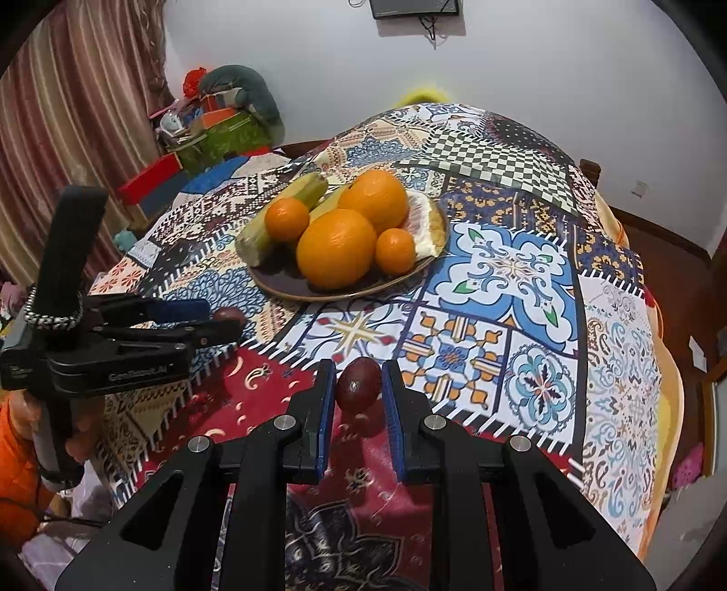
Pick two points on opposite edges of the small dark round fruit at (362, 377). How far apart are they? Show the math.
Actual size ≈ 2.7 cm
Opposite edges: (345, 412), (372, 358)
Apparent size = √((372 - 345)² + (412 - 358)²) = 60 px
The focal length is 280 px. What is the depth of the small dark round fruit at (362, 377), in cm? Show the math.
Distance = focal length · actual size / apparent size = 280 · 2.7 / 60 = 12.6 cm
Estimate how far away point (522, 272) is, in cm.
20.2
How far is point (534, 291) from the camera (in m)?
0.186
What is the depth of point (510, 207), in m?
0.262
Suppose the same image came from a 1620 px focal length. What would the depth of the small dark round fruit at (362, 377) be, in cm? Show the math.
Distance = focal length · actual size / apparent size = 1620 · 2.7 / 60 = 72.9 cm
